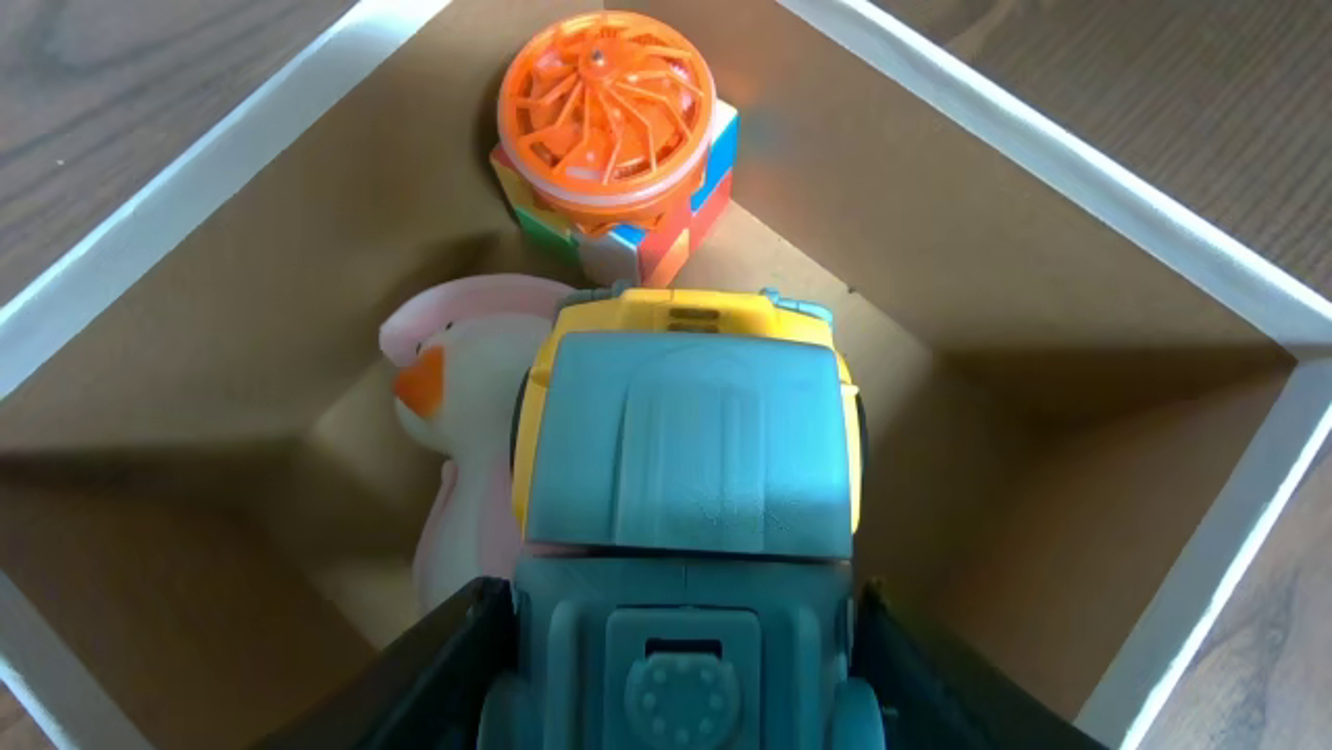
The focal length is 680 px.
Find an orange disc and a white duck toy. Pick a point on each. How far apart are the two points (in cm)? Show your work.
Orange disc: pixel (608, 92), depth ≈ 15.1 cm
White duck toy: pixel (465, 334), depth ≈ 16.0 cm
Gap across the image ≈ 6.4 cm
Depth gap = 16.0 - 15.1 = 0.9 cm
Straight-line distance = sqrt(gap across the image^2 + depth gap^2) = sqrt(6.4^2 + 0.9^2) = 6.5 cm
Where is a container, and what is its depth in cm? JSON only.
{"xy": [1079, 344], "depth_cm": 15.8}
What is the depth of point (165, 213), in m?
0.125
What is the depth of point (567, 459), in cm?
8.1
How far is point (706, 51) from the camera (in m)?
0.167
